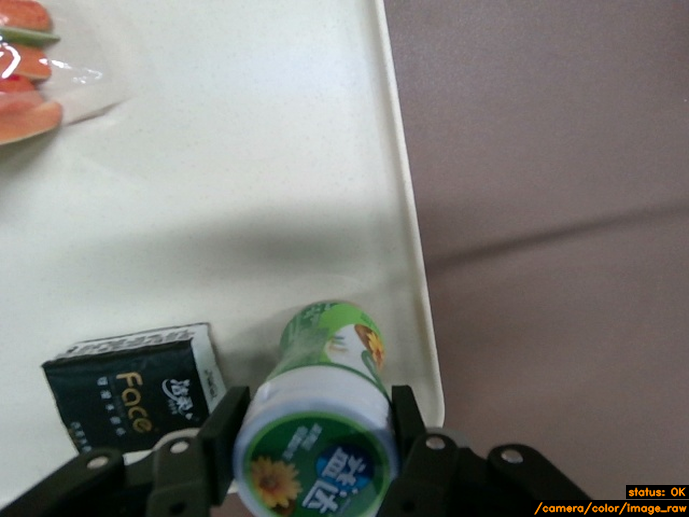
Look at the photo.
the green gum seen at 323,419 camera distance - 0.124 meters
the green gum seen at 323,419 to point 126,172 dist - 0.148 meters
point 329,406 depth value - 0.124 meters
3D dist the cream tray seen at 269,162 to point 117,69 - 0.077 meters
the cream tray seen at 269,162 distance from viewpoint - 0.192 meters
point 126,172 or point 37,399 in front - point 126,172
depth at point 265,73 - 0.182 meters
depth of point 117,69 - 0.182 meters
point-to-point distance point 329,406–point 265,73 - 0.142 meters
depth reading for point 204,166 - 0.193 meters
